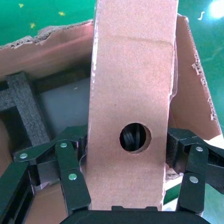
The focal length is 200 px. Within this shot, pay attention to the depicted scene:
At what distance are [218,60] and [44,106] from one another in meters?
0.530

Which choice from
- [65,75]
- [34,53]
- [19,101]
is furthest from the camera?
[65,75]

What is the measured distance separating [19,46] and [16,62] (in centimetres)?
7.4

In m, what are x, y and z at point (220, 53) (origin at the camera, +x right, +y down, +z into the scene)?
(0.331, -0.180, 0.617)

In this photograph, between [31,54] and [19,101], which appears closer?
[31,54]

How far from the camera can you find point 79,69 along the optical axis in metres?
0.565

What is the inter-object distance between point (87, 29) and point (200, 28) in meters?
0.414

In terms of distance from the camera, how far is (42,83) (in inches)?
21.50

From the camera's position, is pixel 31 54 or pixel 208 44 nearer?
pixel 31 54

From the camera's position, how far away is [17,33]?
48.7 cm

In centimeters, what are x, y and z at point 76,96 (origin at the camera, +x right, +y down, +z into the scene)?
(-9.9, -4.2, 56.0)

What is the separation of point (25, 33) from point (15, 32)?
0.91 inches

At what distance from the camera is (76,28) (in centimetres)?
31.3

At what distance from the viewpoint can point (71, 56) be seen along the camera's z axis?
456 mm

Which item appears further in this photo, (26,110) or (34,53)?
(26,110)

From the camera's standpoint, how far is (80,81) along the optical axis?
56.1 cm

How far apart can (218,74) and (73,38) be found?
47.7cm

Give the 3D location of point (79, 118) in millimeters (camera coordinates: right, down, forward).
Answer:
(-90, 18, 565)

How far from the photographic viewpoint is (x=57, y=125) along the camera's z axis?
1.819 feet

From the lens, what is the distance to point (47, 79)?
1.799 ft

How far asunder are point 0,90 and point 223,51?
0.626 meters

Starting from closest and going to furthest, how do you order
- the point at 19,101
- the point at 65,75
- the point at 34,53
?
the point at 34,53 → the point at 19,101 → the point at 65,75

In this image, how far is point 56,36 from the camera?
0.310 metres
